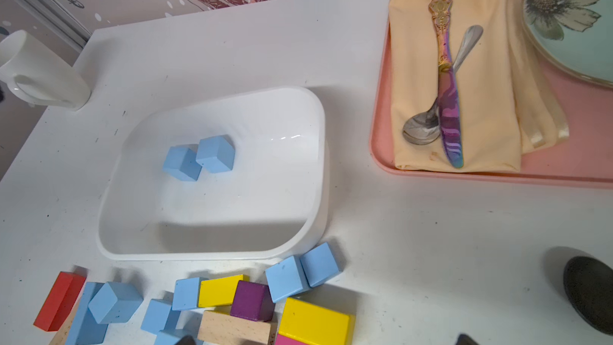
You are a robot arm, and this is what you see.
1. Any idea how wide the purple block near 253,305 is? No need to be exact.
4 cm
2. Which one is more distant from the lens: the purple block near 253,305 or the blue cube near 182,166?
the blue cube
